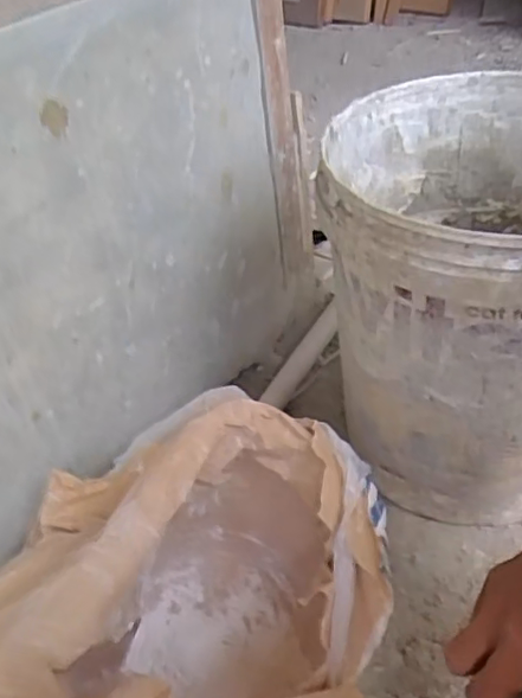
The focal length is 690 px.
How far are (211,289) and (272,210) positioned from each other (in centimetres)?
13.5

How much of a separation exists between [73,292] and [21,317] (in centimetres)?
5.5

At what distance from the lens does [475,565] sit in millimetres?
689

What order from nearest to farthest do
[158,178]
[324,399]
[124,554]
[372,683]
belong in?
[124,554]
[372,683]
[158,178]
[324,399]

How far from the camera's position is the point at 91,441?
2.382 feet

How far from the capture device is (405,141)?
0.734 metres

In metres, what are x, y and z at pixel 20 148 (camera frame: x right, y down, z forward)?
(-0.187, -0.156, 0.555)

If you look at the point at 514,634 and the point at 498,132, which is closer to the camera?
the point at 514,634

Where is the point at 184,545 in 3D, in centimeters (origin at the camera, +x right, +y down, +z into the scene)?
(-7.9, 20.3, 70.9)

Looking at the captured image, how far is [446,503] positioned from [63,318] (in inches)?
16.65

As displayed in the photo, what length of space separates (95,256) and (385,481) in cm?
38.1

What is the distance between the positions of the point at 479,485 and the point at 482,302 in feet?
0.788

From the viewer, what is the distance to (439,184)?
775mm

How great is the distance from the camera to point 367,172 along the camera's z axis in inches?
28.36

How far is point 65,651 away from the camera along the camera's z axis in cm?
40.7

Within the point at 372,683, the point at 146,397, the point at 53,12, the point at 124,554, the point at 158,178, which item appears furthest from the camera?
the point at 146,397

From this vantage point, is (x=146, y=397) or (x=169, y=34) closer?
(x=169, y=34)

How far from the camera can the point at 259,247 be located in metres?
0.879

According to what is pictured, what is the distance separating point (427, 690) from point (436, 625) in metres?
0.068

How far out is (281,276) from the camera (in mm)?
943

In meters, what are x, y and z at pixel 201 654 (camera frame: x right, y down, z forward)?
(-0.056, 0.291, 0.648)

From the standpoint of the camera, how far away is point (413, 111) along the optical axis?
28.31 inches

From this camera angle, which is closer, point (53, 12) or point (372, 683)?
point (53, 12)
